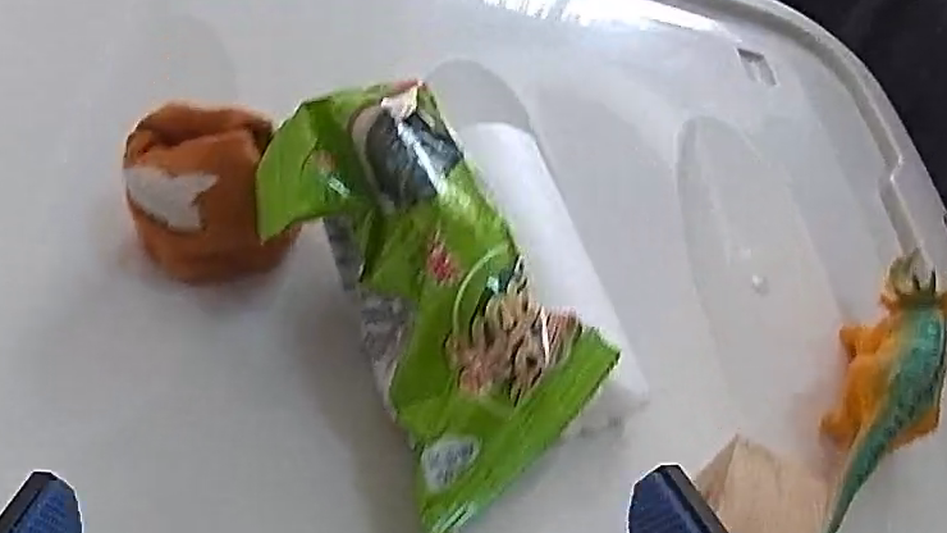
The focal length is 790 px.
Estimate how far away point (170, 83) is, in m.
0.279
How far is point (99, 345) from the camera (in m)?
0.214
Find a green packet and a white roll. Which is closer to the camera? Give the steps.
Green packet: pixel (484, 378), depth ~ 17.9 cm
White roll: pixel (506, 159), depth ~ 27.6 cm
Compare the depths: 17.9 < 27.6
Closer to the camera: green packet
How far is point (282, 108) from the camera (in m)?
0.283
